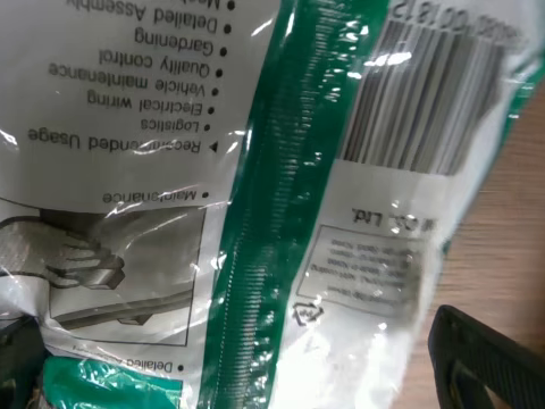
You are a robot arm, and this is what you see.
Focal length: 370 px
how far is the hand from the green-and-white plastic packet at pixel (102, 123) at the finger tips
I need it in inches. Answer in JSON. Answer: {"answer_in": 2.4}
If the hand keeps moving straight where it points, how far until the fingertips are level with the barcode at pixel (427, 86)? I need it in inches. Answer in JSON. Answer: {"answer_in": 0.8}
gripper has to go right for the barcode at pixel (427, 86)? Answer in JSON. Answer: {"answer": true}
